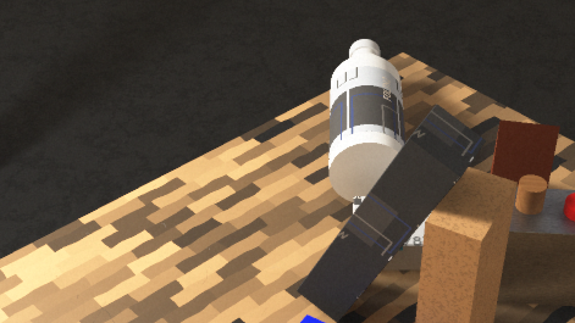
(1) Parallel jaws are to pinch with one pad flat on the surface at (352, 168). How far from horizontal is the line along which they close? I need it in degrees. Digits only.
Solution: 0
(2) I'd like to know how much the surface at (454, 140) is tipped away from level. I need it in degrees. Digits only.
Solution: 25
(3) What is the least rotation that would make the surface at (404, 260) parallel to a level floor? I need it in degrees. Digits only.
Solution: 90
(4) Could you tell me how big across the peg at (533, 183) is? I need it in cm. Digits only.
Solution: 2.0
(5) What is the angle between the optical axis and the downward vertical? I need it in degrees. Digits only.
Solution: 52
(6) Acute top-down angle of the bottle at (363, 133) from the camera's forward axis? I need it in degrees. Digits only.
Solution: 4
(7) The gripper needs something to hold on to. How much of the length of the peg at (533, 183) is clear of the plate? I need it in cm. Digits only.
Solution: 2.1
